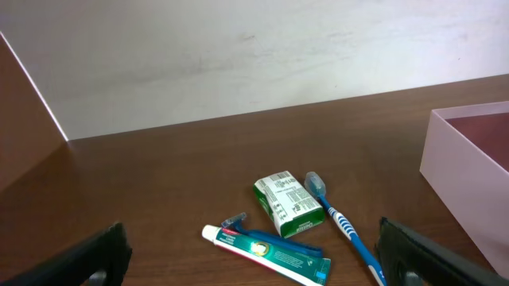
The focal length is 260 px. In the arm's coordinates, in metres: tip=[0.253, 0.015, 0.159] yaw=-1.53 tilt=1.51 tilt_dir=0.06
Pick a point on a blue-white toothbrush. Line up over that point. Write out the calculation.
Blue-white toothbrush: pixel (313, 183)
Spot straight below the gripper: below the image
Gap right in the image ≈ 0.052 m
Gap up in the image ≈ 0.203 m
Image right, in the arm's axes = (cos(yaw), sin(yaw)) = (cos(-1.53), sin(-1.53)) = (0.041, -0.999)
Image up, in the arm's axes = (-sin(yaw), cos(yaw)) = (0.999, 0.041)
Move = gap right * image right + gap up * image up = 0.052 * (0.041, -0.999) + 0.203 * (0.999, 0.041) = (0.205, -0.044) m
Target = tip + move = (0.253, 0.015) + (0.205, -0.044) = (0.458, -0.029) m
Length of the move = sqrt(0.205^2 + (-0.044)^2) = 0.210 m
Lined up before the move (within 0.02 m)? 0.210 >= 0.02, so no
